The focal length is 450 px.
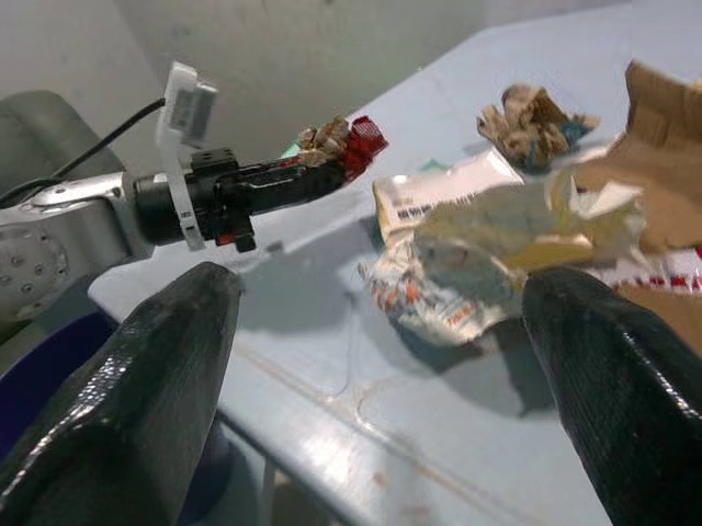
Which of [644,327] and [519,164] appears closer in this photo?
[644,327]

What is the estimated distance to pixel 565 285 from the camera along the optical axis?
86mm

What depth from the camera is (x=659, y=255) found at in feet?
0.698

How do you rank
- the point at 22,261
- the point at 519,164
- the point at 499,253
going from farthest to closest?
the point at 519,164, the point at 22,261, the point at 499,253

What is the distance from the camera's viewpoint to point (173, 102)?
0.820 feet

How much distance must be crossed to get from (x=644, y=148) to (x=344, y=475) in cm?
24.9

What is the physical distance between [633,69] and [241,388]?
0.288m

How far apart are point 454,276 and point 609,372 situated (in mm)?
132

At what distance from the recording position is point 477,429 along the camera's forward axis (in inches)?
7.30

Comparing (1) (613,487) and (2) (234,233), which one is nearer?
(1) (613,487)

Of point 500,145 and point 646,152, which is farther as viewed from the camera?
point 500,145

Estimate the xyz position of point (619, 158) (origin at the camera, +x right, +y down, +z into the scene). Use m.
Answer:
(0.162, -0.062, 0.270)

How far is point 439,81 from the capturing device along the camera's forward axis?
61.9 centimetres

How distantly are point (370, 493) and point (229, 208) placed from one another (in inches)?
7.27

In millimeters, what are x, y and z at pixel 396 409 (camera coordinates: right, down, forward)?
(20, 69, 206)

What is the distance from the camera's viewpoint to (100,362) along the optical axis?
6.2 cm

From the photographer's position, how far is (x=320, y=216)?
0.380 m

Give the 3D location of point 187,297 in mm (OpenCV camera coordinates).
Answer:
(-29, 7, 77)

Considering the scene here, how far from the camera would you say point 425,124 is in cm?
48.5

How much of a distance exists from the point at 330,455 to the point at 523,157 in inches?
9.64

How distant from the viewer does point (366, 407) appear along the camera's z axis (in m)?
0.212

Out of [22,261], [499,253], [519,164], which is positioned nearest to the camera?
[499,253]

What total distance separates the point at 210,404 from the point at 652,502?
72mm
